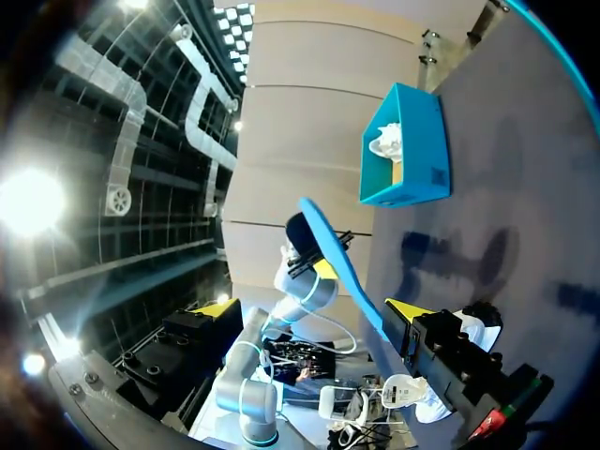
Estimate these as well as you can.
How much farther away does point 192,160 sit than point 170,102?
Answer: 1.68 metres
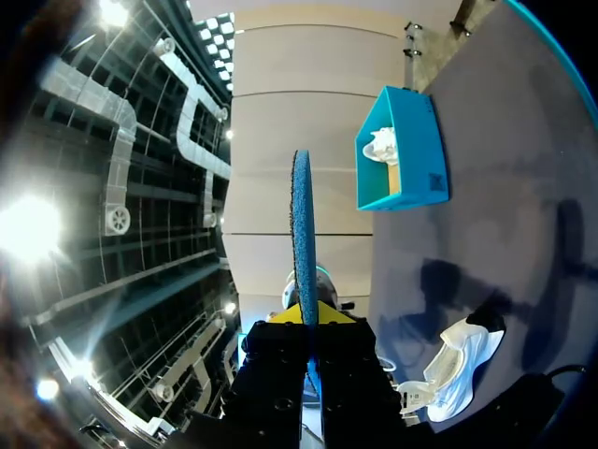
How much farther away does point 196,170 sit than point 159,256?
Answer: 1.08 metres
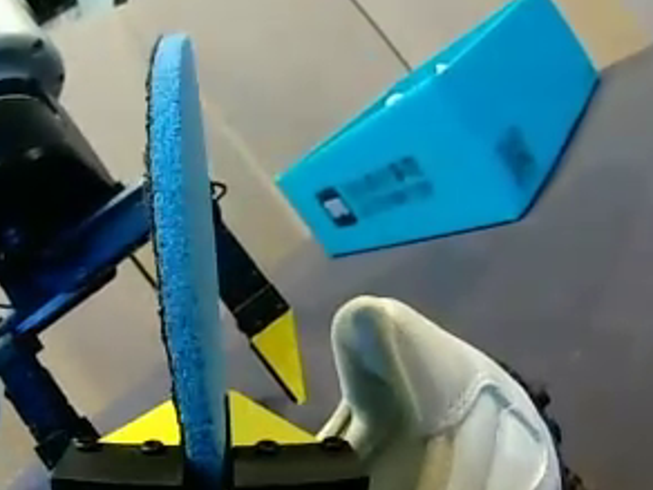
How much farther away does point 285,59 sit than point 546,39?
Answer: 1.40 metres
